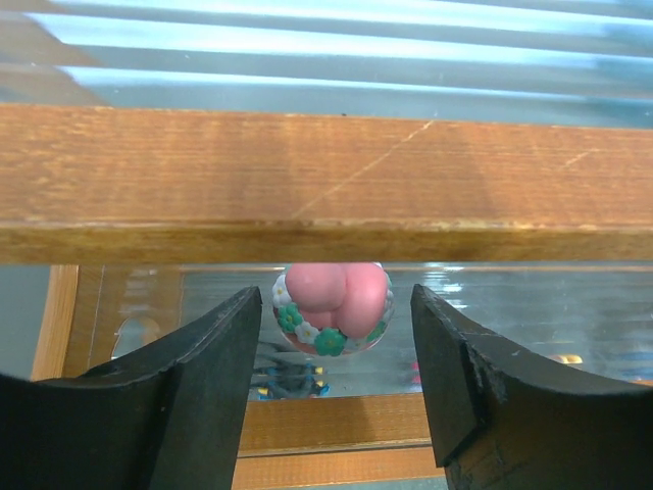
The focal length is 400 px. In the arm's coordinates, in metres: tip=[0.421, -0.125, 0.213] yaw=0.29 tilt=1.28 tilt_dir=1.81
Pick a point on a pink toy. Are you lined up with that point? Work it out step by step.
Pink toy: at (332, 306)
Spot straight below the gripper: (334, 296)
Gap right in the picture ~ -0.004 m
Gap up in the picture ~ -0.010 m
Picture right, in the arm's axes = (cos(yaw), sin(yaw)) = (cos(0.29), sin(0.29)) = (0.958, 0.286)
Picture up, in the arm's axes = (-sin(yaw), cos(yaw)) = (-0.286, 0.958)
Move = gap right * picture right + gap up * picture up = -0.004 * (0.958, 0.286) + (-0.010) * (-0.286, 0.958) = (-0.001, -0.011) m
Target = tip + move = (0.421, -0.125) + (-0.001, -0.011) = (0.420, -0.136) m
Length of the move = sqrt((-0.001)**2 + (-0.011)**2) = 0.011 m
Lined up (within 0.02 m)? 0.011 < 0.02, so yes
